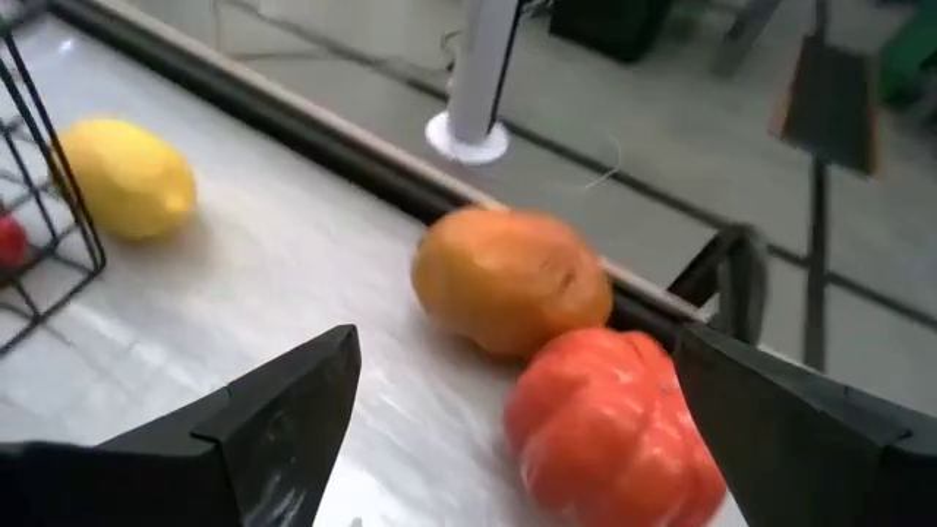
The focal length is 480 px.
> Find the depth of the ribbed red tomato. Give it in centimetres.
~15.6 cm
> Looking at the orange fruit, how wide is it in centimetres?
~9.0 cm
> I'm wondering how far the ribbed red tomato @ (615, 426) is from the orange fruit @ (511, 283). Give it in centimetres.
~6.8 cm
